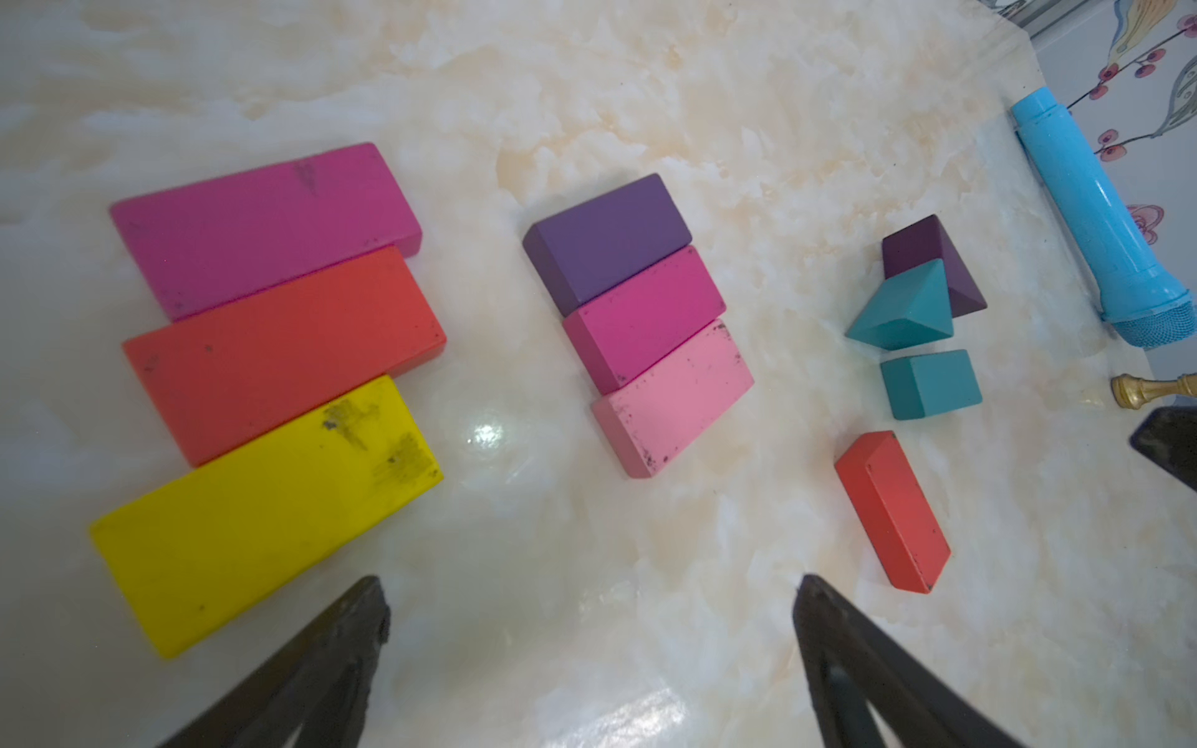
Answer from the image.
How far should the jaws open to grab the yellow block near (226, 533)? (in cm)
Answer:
2.9 cm
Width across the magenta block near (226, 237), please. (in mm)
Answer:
28 mm
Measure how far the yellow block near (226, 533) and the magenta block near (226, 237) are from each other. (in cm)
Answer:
6.4 cm
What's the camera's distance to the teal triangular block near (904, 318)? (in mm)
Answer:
192 mm
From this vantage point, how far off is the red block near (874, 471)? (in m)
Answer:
0.181 m
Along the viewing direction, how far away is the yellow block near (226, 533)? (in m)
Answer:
0.088 m
